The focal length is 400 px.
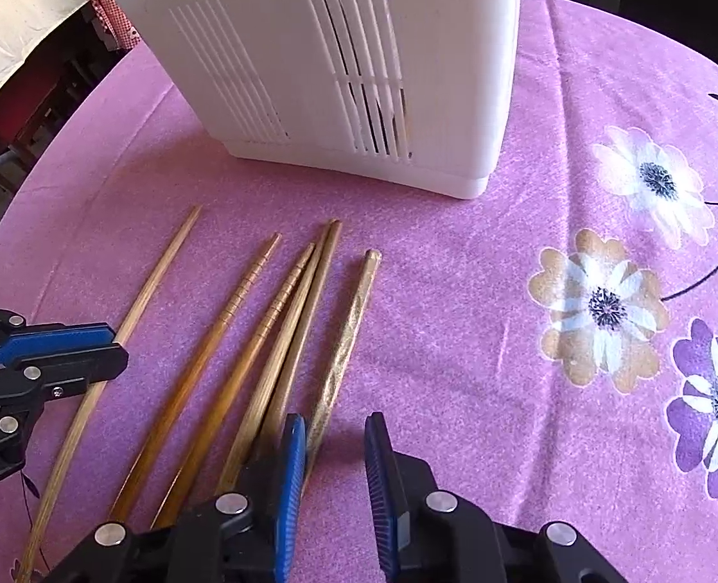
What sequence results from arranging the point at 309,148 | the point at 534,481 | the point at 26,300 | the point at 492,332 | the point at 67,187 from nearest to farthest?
the point at 534,481 → the point at 492,332 → the point at 309,148 → the point at 26,300 → the point at 67,187

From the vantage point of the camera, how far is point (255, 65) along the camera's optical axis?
122 millimetres

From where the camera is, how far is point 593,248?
0.140 m

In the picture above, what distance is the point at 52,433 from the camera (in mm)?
146

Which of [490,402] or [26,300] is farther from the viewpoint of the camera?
[26,300]

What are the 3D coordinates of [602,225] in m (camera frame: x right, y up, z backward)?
(0.103, 0.031, -0.144)

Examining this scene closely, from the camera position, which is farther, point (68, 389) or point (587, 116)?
point (587, 116)

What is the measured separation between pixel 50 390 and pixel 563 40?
343 millimetres

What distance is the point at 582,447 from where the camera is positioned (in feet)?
0.367

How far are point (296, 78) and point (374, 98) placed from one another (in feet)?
0.093

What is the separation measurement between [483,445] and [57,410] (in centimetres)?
19.8

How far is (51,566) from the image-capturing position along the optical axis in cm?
11.6

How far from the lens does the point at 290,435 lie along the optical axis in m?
0.105

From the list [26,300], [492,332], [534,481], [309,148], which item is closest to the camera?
[534,481]

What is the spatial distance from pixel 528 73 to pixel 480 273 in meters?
0.140

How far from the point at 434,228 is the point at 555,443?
0.305ft

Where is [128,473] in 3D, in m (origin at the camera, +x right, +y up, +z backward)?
(-0.096, -0.075, -0.133)

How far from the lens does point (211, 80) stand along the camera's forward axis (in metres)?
0.136

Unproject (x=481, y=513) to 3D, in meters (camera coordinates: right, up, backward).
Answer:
(0.026, -0.045, -0.070)

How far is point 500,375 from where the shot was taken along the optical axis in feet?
0.418

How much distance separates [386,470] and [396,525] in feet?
0.062

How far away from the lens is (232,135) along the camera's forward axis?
0.172m

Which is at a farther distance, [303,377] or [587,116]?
[587,116]
